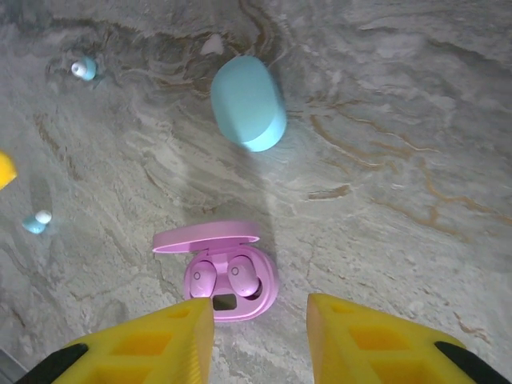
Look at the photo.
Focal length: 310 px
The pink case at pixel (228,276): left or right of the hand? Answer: left
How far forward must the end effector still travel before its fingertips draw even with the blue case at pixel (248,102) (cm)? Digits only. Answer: 11.7
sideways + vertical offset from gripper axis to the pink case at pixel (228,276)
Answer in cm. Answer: 1.6 to the left, 4.2 down
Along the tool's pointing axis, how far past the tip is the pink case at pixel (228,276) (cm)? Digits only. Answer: 6.5
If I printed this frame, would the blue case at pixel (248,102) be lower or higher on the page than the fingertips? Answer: higher
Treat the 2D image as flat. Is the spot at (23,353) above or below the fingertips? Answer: below
